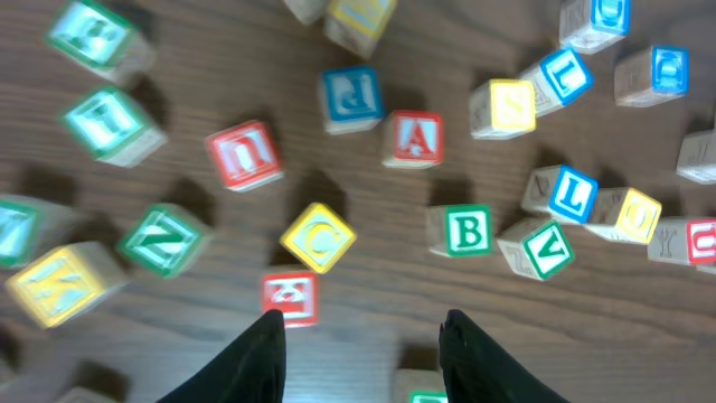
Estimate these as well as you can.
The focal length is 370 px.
Looking at the image, how far left or right of the fingertips is the cube at pixel (115, 130) (meters)?
0.125 to the left
To have my jaws aim straight at the red-edged block at pixel (242, 150), which way in my camera view: up or down?
up
Left or right: where is the red-edged block at pixel (242, 150) relative to the jaws?
left
Say the depth of the cube at pixel (115, 130). [meters] Just the number.
0.184
